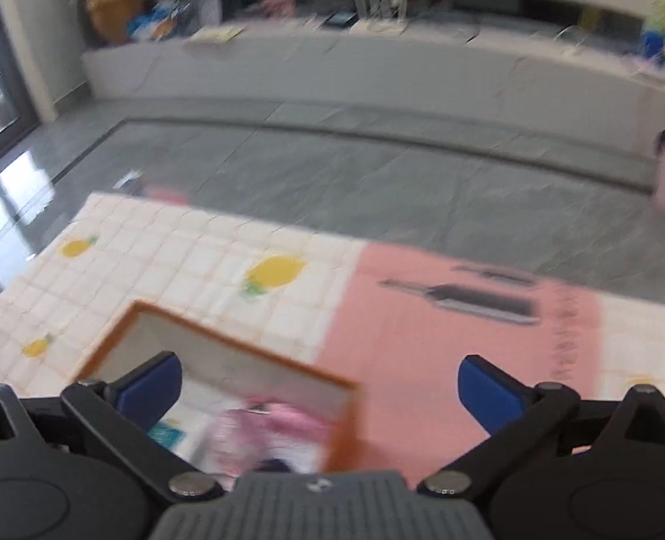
Question: Between the spot at pixel (458, 343) and the spot at pixel (195, 94), what's closest to the camera?
[A] the spot at pixel (458, 343)
[B] the spot at pixel (195, 94)
Answer: A

Question: Can you estimate how far the spot at pixel (458, 343) is from the spot at pixel (613, 113)?
[A] 1.330 meters
[B] 5.623 meters
[C] 2.735 meters
Answer: A

Question: the depth at the spot at pixel (326, 342)?
[A] 0.835 meters
[B] 0.452 meters
[C] 0.245 meters
Answer: B

Question: Is it the spot at pixel (596, 332) or the spot at pixel (613, 113) that's farther from the camera?
[A] the spot at pixel (596, 332)
[B] the spot at pixel (613, 113)
Answer: B

Question: For my depth test, please say which of the spot at pixel (99, 175) and the spot at pixel (462, 256) is the farther object.
[A] the spot at pixel (99, 175)
[B] the spot at pixel (462, 256)
Answer: A

Question: The spot at pixel (326, 342) and the spot at pixel (462, 256): distance?
[A] 0.738 meters
[B] 0.391 meters
Answer: A

